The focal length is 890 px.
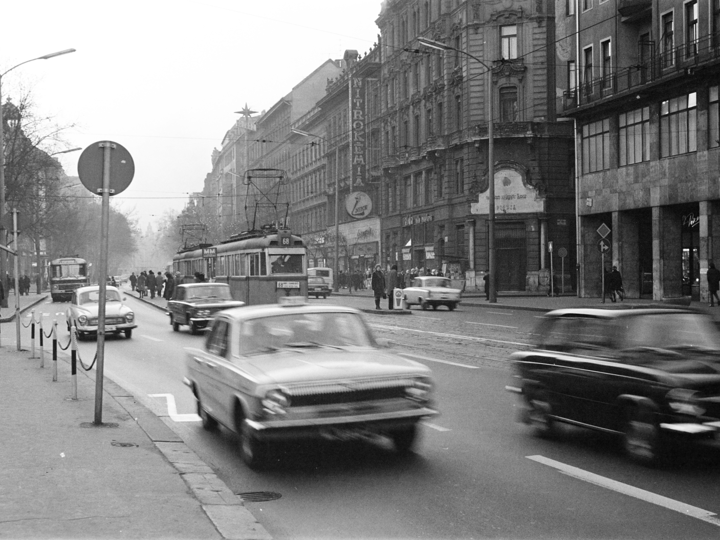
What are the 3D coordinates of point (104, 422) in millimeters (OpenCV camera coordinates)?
(-2747, 1638, 9619)

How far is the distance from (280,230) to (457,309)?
29.9ft

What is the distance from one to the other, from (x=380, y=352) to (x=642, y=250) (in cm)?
3617

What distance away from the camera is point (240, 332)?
8.41 metres

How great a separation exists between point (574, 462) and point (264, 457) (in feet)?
8.69

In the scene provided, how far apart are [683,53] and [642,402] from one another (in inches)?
1228

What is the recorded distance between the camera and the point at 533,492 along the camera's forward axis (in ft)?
21.6

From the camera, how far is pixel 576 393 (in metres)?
8.15

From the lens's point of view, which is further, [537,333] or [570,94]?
[570,94]

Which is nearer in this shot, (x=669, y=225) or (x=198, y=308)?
(x=198, y=308)

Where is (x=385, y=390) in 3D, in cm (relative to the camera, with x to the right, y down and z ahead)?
(21, 103, 757)

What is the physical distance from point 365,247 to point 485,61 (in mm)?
23507

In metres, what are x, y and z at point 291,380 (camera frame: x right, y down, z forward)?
(-0.56, 0.90, 7.31)

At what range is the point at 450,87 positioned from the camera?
5484 centimetres

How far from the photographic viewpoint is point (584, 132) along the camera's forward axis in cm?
4298

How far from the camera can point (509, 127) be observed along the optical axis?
168 ft

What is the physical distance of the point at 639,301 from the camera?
127 ft

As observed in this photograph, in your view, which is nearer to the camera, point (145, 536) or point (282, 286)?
point (145, 536)

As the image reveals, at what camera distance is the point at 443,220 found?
56.0 meters

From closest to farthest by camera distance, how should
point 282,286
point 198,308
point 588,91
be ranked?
point 198,308, point 282,286, point 588,91

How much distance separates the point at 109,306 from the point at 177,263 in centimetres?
2983

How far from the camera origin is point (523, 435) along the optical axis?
884 centimetres

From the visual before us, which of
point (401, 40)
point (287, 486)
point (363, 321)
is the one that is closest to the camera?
point (287, 486)
